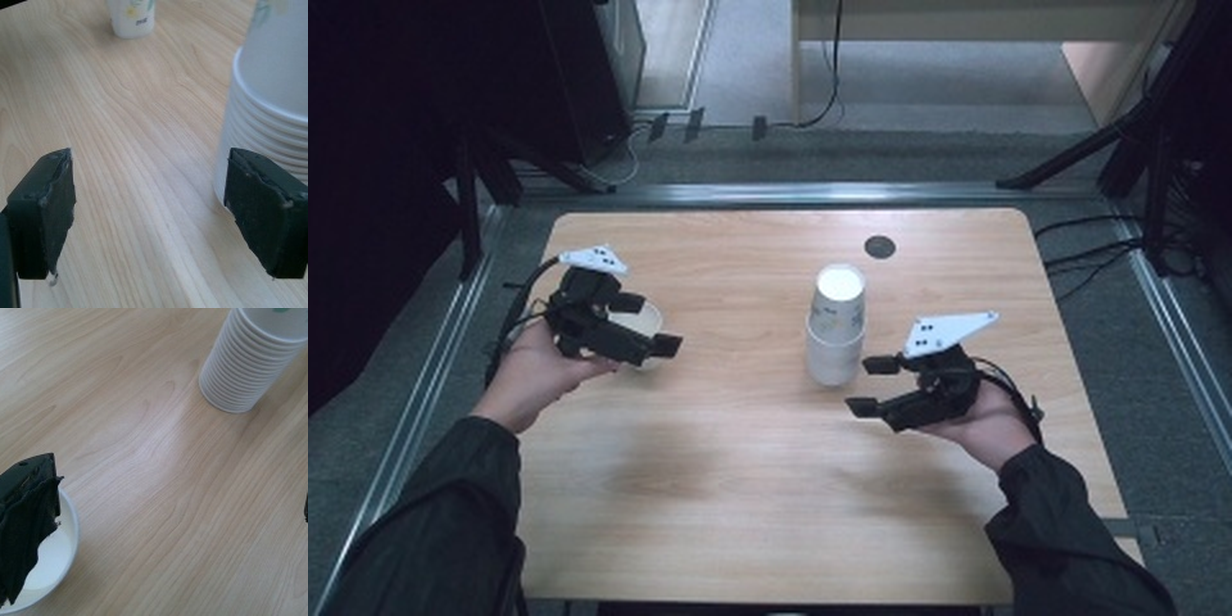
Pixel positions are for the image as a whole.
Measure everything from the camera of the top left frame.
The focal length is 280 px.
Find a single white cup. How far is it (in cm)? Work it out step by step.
Position in the image: (132, 17)
Edge pixels: (110, 19), (154, 19)
Size in the image = 154 - 110 = 44 px
Real size ≈ 5.3 cm
Depth = focal length × real size / size in the image = 280 × 5.3 / 44 = 33.7 cm
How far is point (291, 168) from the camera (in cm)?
13.1
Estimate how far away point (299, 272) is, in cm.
7.2
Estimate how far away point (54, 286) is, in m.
0.18
